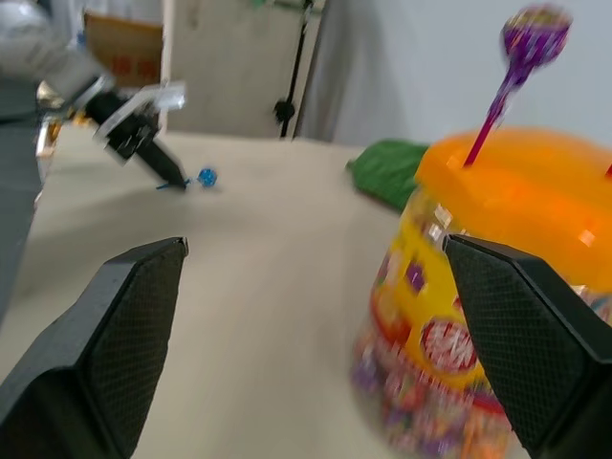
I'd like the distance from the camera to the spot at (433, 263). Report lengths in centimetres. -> 19.0 cm.
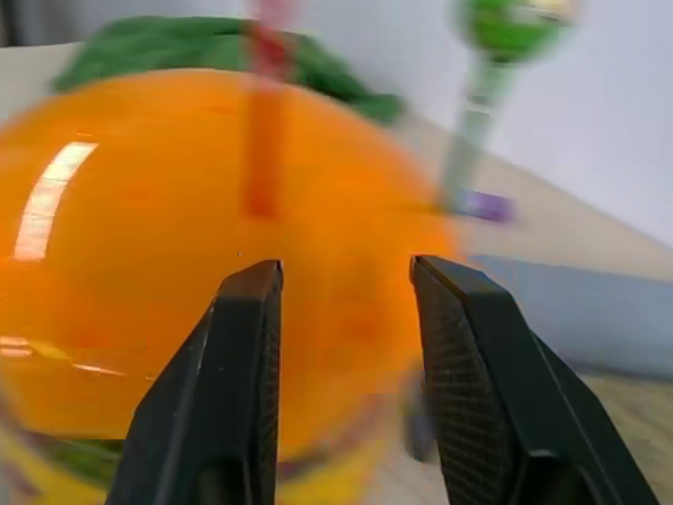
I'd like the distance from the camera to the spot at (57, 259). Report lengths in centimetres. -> 11.7 cm.
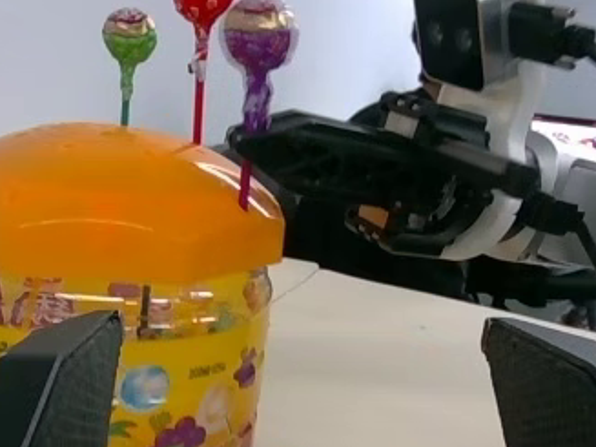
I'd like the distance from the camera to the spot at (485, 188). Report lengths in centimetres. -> 30.0 cm.
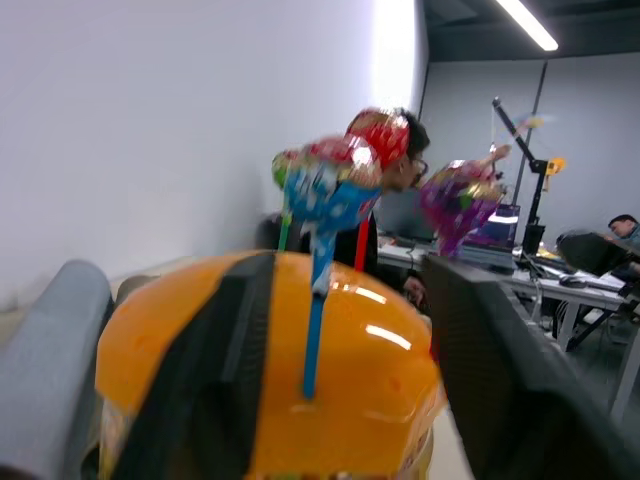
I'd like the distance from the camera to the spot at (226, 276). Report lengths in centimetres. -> 7.9 cm.
